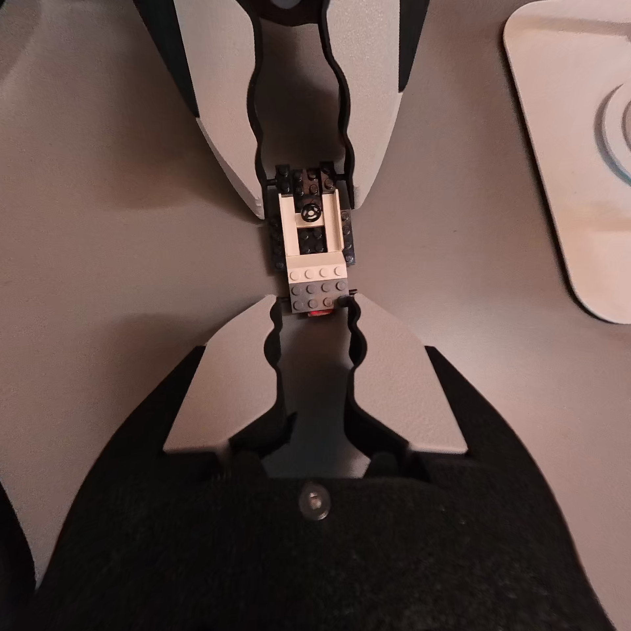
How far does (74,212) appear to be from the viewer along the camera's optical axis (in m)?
0.165

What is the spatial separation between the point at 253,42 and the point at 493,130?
6.37 inches

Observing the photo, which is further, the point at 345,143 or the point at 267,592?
the point at 345,143

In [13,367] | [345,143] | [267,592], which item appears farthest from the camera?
[13,367]

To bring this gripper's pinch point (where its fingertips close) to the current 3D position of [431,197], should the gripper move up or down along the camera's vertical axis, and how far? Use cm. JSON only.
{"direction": "up", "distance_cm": 6.7}

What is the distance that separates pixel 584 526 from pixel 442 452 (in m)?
0.165

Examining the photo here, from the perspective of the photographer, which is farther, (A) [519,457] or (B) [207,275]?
(B) [207,275]

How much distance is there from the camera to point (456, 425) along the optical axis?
0.220 ft

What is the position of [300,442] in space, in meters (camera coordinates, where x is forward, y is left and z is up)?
(0.149, 0.009, -0.071)

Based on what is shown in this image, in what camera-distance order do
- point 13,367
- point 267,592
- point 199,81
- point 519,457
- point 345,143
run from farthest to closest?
point 13,367 → point 345,143 → point 199,81 → point 519,457 → point 267,592

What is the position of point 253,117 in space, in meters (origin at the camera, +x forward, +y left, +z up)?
(0.122, 0.029, 0.091)

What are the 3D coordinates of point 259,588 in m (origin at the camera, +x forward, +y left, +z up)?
(0.040, 0.008, -0.041)

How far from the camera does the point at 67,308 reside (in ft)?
0.515

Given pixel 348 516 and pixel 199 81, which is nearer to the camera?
pixel 348 516

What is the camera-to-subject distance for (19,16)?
0.184 m

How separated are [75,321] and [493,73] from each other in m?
0.314

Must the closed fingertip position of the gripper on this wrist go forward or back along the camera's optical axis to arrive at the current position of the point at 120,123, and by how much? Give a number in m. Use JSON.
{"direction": "forward", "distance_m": 0.030}

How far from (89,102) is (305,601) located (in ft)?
0.893

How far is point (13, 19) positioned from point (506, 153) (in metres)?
0.348

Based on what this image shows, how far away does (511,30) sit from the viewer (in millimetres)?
182

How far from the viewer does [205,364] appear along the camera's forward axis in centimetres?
8.5

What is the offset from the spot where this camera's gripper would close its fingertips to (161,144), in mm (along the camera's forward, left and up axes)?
(28, 100, 103)

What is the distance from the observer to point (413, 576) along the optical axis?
0.041m

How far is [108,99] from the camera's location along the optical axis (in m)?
0.176

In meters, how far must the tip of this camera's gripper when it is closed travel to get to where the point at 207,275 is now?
0.070

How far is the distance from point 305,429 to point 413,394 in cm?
9.1

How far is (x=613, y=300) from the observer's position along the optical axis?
0.514ft
